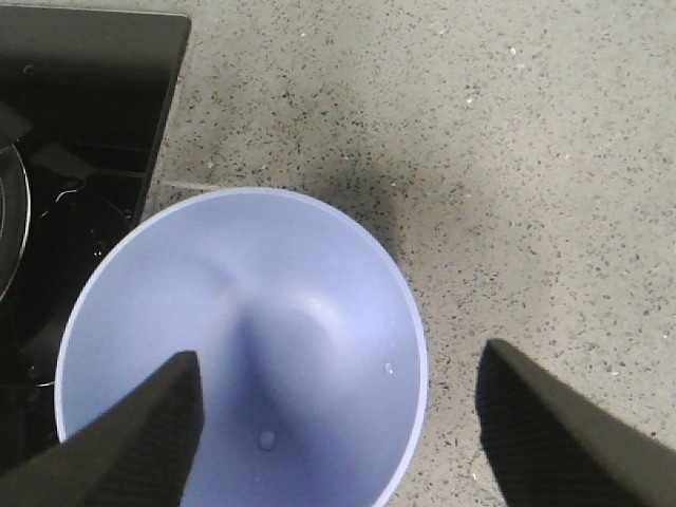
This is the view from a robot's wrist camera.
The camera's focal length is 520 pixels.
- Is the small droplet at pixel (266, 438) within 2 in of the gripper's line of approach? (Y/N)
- N
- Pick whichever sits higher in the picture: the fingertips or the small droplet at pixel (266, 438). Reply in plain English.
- In the picture, the fingertips appear higher than the small droplet at pixel (266, 438).
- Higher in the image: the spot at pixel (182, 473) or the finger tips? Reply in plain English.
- In the image, the finger tips appear higher than the spot at pixel (182, 473).
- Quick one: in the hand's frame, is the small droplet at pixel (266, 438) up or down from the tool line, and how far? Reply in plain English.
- The up/down move of the end effector in its own frame that lines it up with the small droplet at pixel (266, 438) is 10.4 cm down.
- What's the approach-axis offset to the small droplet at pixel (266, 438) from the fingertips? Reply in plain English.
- Only counting the approach direction, the small droplet at pixel (266, 438) is forward of the fingertip plane by 10.1 cm.
